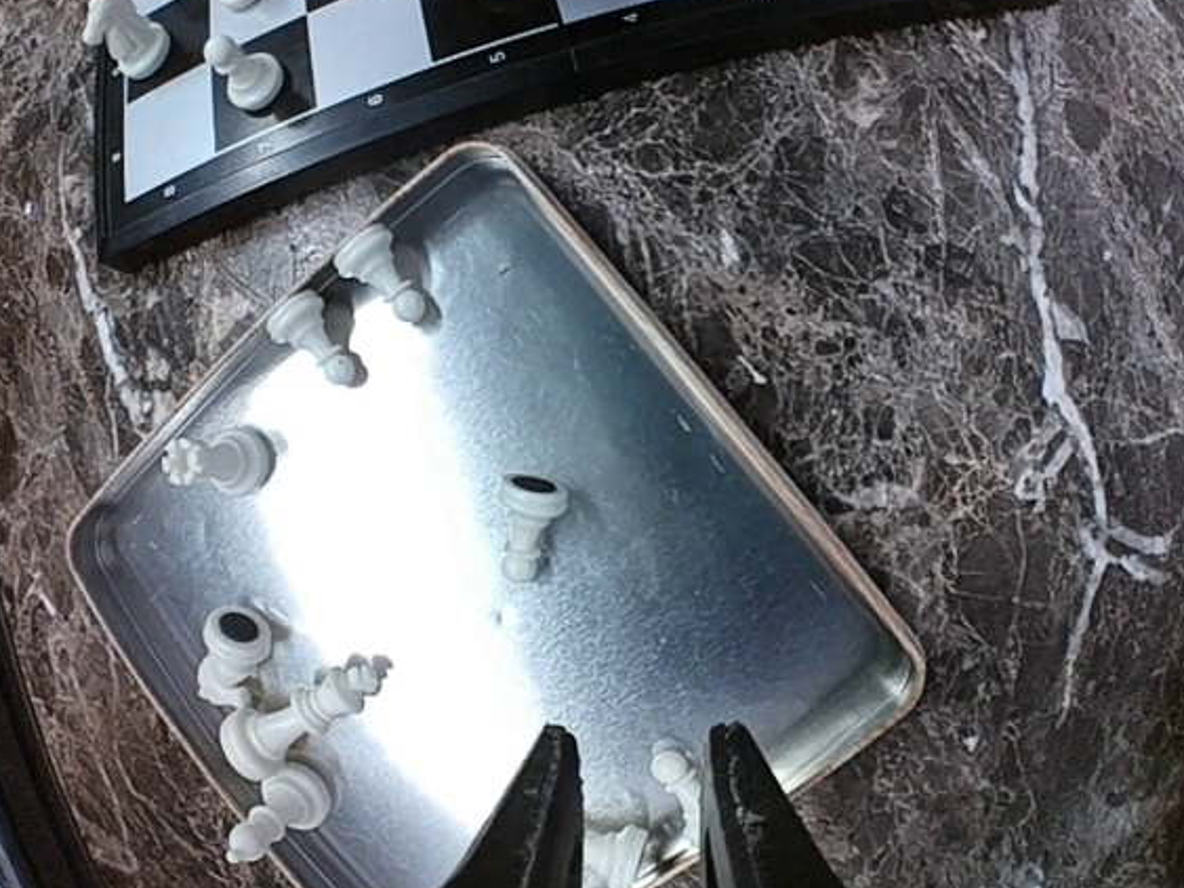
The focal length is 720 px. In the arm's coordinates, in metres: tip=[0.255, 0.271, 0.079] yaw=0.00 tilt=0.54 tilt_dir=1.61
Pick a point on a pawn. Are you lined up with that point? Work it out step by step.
Pawn: pixel (253, 74)
Going straight down, the gripper lands at: (650, 643)
Error right in the picture ~ -0.097 m
Error up in the picture ~ 0.138 m
Picture right, in the arm's axes = (cos(yaw), sin(yaw)) = (cos(0.00), sin(0.00)) = (1.000, 0.000)
Picture up, in the arm's axes = (-sin(yaw), cos(yaw)) = (0.000, 1.000)
Move = error right * picture right + error up * picture up = -0.097 * (1.000, 0.000) + 0.138 * (0.000, 1.000) = (-0.097, 0.138) m
Target = tip + move = (0.255, 0.271) + (-0.097, 0.138) = (0.158, 0.409) m
Length of the move = sqrt((-0.097)**2 + 0.138**2) = 0.169 m
Lined up (within 0.02 m)? 0.169 >= 0.02, so no
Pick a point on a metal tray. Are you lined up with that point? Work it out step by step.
Metal tray: pixel (697, 600)
Going straight down, the gripper lands at: (650, 643)
Error right in the picture ~ 0.011 m
Error up in the picture ~ 0.010 m
Picture right, in the arm's axes = (cos(yaw), sin(yaw)) = (cos(0.00), sin(0.00)) = (1.000, 0.000)
Picture up, in the arm's axes = (-sin(yaw), cos(yaw)) = (0.000, 1.000)
Move = error right * picture right + error up * picture up = 0.011 * (1.000, 0.000) + 0.010 * (0.000, 1.000) = (0.011, 0.010) m
Target = tip + move = (0.255, 0.271) + (0.011, 0.010) = (0.266, 0.281) m
Length of the move = sqrt(0.011**2 + 0.010**2) = 0.015 m
Lined up (within 0.02 m)? 0.015 < 0.02, so yes
